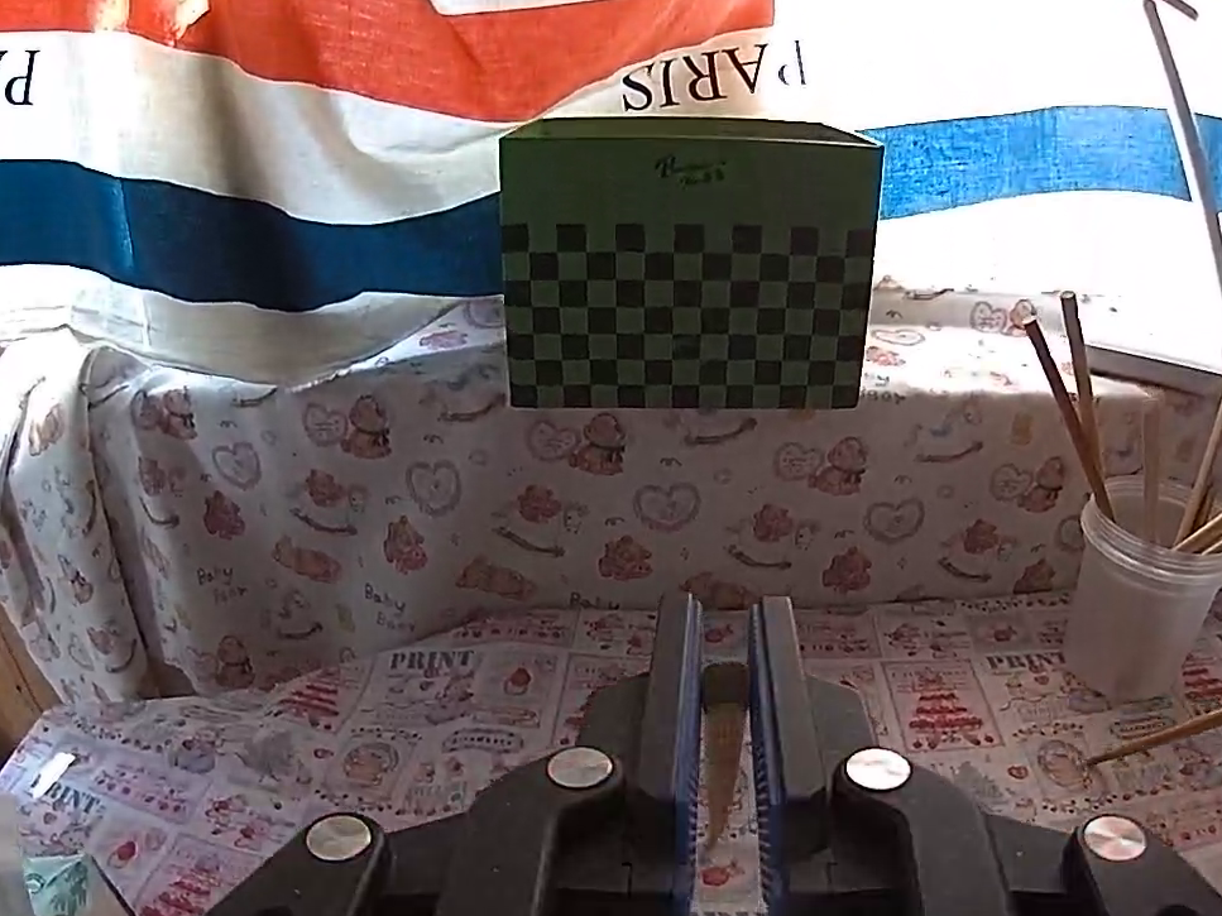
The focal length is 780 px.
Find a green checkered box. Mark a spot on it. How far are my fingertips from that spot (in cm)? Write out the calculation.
Where the fingertips would meet: at (712, 619), depth ≈ 13.1 cm
Green checkered box: at (688, 268), depth ≈ 35.2 cm
Ahead = object depth - fingertip depth = 35.2 - 13.1 = 22.1 cm
Right of the fingertips ≈ -1.1 cm
Down from the fingertips ≈ -10.4 cm
Distance = sqrt(ahead^2 + right^2 + down^2) = sqrt(22.1^2 + (-1.1)^2 + (-10.4)^2) = 24.4 cm
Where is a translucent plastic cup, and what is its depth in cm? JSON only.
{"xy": [1149, 591], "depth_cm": 35.0}
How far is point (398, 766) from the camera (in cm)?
33.7
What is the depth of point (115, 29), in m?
0.28
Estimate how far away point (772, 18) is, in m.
0.46
